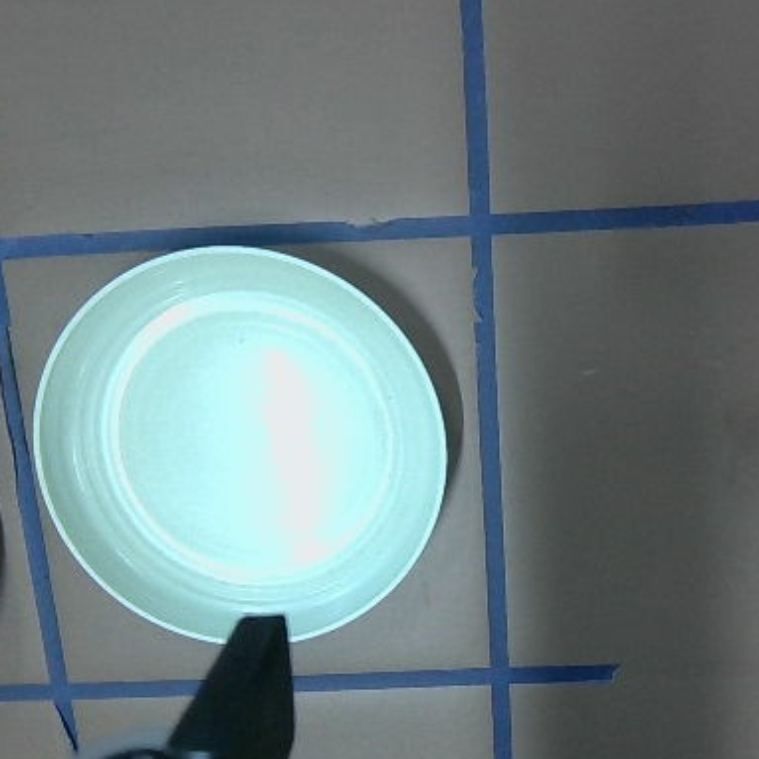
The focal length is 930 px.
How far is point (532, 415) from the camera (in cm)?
46.2
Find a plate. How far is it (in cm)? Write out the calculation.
Position in the image: (242, 450)
Edge pixels: (36, 448), (444, 438)
Apparent size = sqrt((444 - 36)^2 + (448 - 438)^2) = 408 px
Actual size ≈ 19.7 cm
Depth = focal length * actual size / apparent size = 930 * 19.7 / 408 = 44.9 cm
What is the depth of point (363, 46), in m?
0.42
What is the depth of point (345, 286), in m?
0.42
